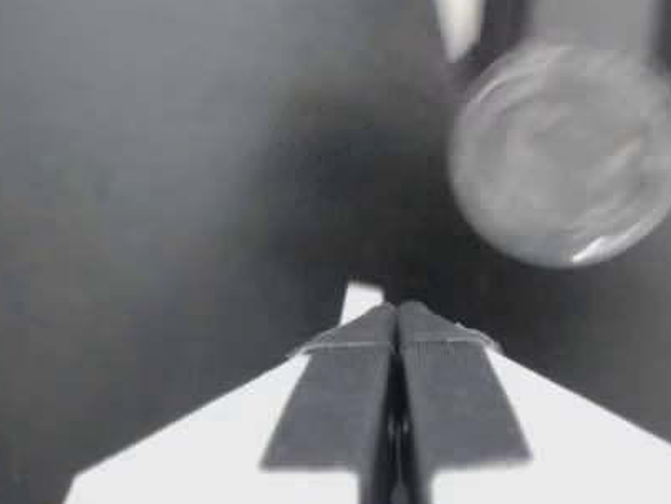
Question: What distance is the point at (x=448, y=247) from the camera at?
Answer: 0.255 m

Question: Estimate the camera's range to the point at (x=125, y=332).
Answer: 0.233 m

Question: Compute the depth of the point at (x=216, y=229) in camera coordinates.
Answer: 0.251 m

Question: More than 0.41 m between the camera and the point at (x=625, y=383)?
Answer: no

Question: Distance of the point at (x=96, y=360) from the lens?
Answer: 0.229 m

